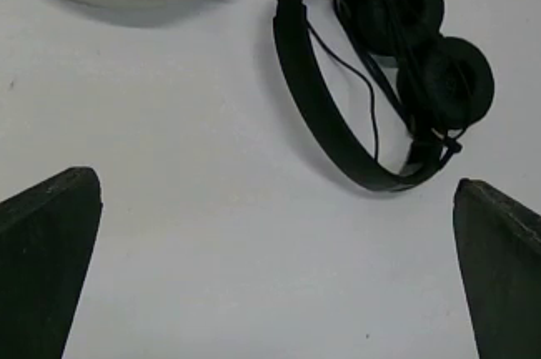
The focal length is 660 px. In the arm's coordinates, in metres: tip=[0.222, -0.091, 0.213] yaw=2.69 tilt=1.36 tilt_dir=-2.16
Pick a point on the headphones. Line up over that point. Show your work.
Headphones: pixel (387, 4)
Going straight down, the gripper lands at: (49, 301)
Gap right in the image ≈ 0.180 m
Gap up in the image ≈ 0.208 m
Image right, in the arm's axes = (cos(yaw), sin(yaw)) = (cos(2.69), sin(2.69)) = (-0.900, 0.436)
Image up, in the arm's axes = (-sin(yaw), cos(yaw)) = (-0.436, -0.900)
Move = gap right × image right + gap up × image up = 0.180 × (-0.900, 0.436) + 0.208 × (-0.436, -0.900) = (-0.253, -0.109) m
New position = tip + move = (0.222, -0.091) + (-0.253, -0.109) = (-0.031, -0.200) m
Distance to move = √((-0.253)² + (-0.109)²) = 0.275 m
Lined up already (within 0.02 m)? 0.275 ≥ 0.02, so no
